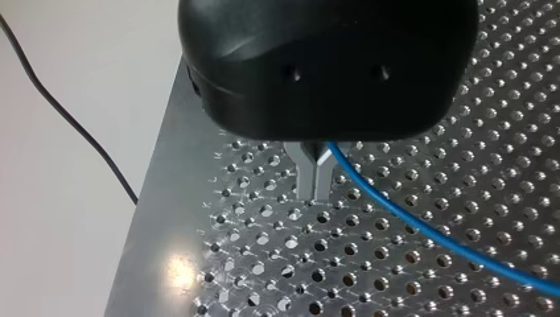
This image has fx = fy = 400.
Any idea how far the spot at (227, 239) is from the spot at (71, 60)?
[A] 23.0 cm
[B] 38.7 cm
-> [A]
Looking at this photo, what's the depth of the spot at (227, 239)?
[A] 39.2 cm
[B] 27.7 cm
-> [B]
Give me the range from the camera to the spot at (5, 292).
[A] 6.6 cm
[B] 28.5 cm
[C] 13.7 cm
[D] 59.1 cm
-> [B]
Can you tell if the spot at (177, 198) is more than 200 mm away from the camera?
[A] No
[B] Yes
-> [B]
